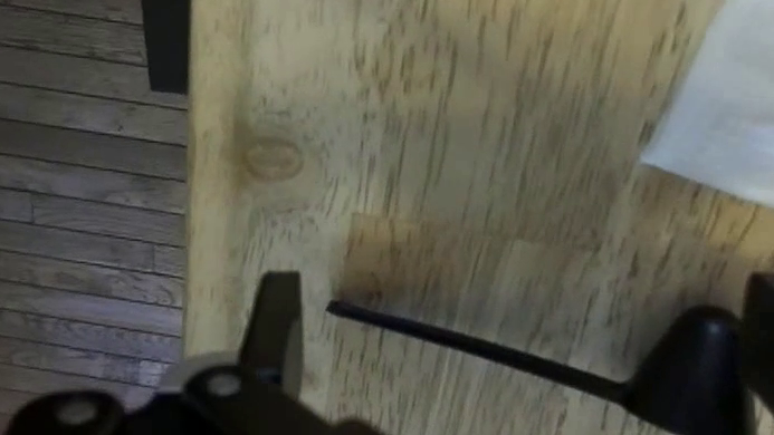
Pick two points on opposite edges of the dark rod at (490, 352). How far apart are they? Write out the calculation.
Physical span ≈ 8.1 cm
Edge pixels: (330, 302), (622, 393)
Span in the image = √((622 - 330)² + (393 - 302)²) = 306 px
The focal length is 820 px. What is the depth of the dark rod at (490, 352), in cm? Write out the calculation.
Distance = focal length × physical span / span in the image = 820 × 8.1 / 306 = 21.7 cm
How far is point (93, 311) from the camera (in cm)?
134.9
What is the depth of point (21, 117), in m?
1.203
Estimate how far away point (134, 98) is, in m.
1.192
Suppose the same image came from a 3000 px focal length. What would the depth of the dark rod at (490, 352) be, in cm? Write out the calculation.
Distance = focal length × physical span / span in the image = 3000 × 8.1 / 306 = 79.4 cm
